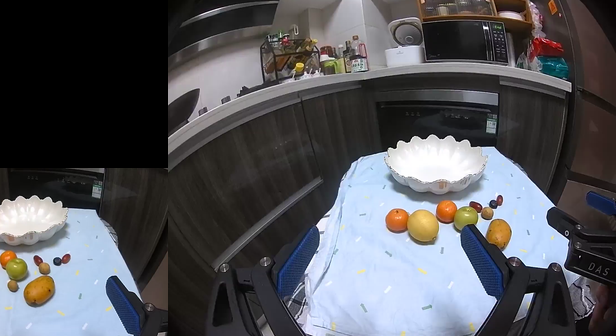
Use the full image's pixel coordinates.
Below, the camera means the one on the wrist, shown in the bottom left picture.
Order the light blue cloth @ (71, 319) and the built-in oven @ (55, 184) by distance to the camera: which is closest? The light blue cloth.
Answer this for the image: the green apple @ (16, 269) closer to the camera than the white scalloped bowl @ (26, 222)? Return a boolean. True
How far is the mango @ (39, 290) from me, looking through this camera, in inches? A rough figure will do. 9in.
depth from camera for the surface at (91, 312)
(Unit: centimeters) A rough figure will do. 25cm.
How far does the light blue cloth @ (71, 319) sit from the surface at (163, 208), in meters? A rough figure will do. 0.59m.
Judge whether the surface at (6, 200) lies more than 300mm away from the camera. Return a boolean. True
